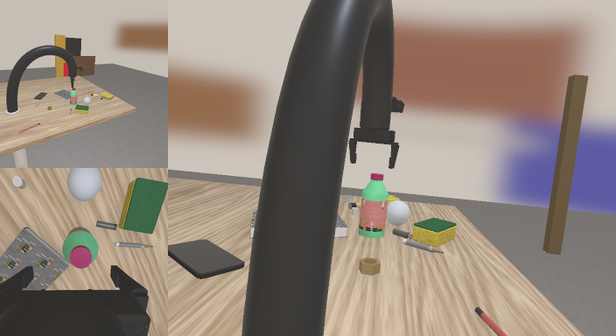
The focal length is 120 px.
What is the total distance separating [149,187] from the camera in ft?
0.770

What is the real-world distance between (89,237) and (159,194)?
0.171 metres

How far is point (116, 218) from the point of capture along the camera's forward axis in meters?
0.287

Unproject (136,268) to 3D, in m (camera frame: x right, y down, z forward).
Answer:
(0.140, 0.044, 0.326)

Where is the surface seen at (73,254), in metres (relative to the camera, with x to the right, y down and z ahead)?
(-0.014, 0.004, 0.158)

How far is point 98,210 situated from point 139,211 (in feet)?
0.281

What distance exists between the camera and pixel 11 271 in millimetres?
287

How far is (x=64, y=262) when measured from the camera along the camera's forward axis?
0.287 m

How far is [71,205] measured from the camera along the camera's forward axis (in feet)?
0.898

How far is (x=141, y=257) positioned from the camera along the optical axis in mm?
318

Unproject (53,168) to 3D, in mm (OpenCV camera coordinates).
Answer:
(-66, -178, 251)

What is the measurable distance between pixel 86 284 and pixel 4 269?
214 millimetres

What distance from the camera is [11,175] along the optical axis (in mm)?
250

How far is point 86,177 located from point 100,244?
15.3cm

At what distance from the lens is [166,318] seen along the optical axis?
0.378m

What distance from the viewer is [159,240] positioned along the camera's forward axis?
1.009 feet

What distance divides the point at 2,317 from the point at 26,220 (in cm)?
27.3

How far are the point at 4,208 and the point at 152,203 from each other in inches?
12.76
